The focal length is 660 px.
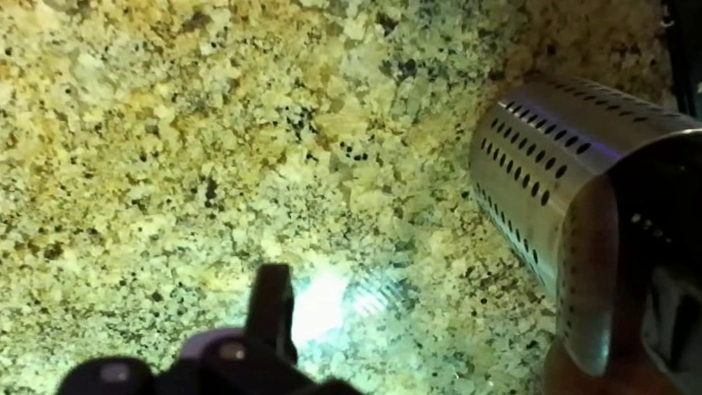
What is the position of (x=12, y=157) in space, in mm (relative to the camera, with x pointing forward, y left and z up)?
(458, 235, 28)

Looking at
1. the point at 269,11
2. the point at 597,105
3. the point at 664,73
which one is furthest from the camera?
the point at 664,73

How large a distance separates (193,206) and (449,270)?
19.9cm

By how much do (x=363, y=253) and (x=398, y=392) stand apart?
5.11 inches

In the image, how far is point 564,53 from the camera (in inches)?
18.20

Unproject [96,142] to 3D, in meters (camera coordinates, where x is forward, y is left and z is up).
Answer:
(0.459, 0.177, 0.038)

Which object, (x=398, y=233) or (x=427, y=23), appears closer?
(x=427, y=23)

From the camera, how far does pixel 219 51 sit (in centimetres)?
44.6

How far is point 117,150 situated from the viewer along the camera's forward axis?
461 mm

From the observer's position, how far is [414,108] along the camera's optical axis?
46.7cm

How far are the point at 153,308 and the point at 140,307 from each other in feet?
0.03

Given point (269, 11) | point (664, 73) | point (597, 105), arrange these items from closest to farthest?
point (597, 105) < point (269, 11) < point (664, 73)

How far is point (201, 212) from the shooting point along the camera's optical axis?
47.9 centimetres

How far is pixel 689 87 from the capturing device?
18.22 inches

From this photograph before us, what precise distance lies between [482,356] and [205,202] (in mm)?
255

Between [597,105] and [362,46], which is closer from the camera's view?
[597,105]

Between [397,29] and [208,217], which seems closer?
[397,29]

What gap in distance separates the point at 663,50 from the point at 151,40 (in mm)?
350

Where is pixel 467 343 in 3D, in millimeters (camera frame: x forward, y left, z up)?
(529, -95, -119)

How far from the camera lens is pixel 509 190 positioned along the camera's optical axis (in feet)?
1.25

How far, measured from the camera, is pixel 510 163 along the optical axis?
1.284 ft

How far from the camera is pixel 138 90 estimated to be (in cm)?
45.0

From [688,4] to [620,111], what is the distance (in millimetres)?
161
